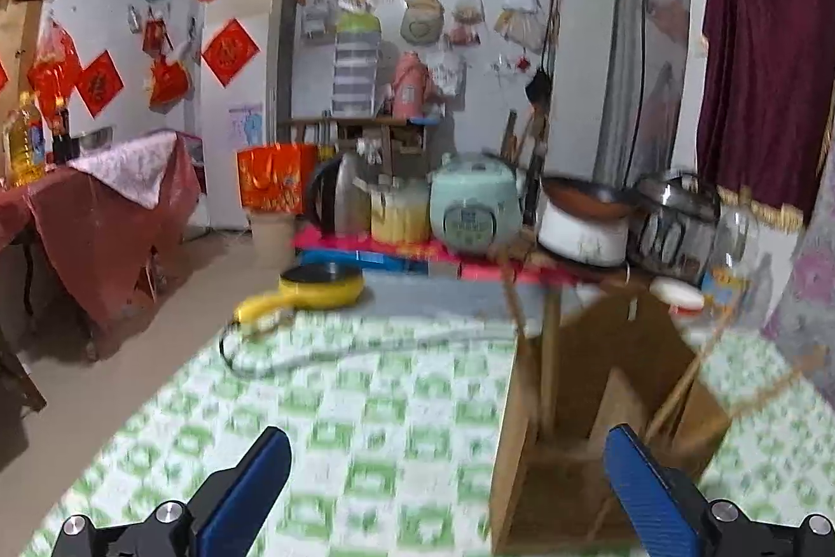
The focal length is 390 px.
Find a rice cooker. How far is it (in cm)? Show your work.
Location: (473, 192)
Edge pixels: (430, 206), (519, 202)
Size in pixels = sqrt((519 - 430)**2 + (206 - 202)**2) = 89 px
Physical size ~ 20.0 cm
Distance = focal length * physical size / size in pixels = 390 * 20.0 / 89 = 87.6 cm
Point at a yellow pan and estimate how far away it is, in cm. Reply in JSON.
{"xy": [314, 284], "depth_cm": 62.3}
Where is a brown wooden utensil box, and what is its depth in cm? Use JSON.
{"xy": [551, 491], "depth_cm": 21.8}
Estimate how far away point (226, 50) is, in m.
1.612
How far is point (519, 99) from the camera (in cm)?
205.2
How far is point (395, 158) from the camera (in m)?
1.996
